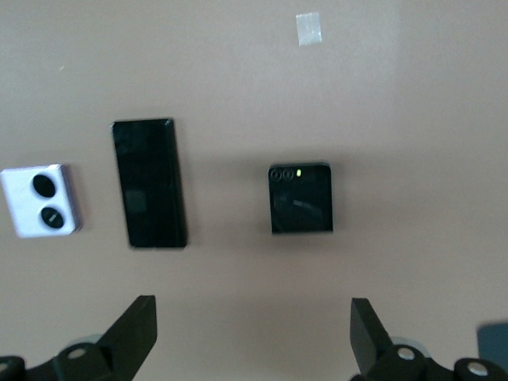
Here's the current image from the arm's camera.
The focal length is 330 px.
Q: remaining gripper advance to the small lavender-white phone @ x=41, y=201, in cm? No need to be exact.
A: 23 cm.
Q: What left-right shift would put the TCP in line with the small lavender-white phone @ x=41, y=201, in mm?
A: Left by 270 mm.
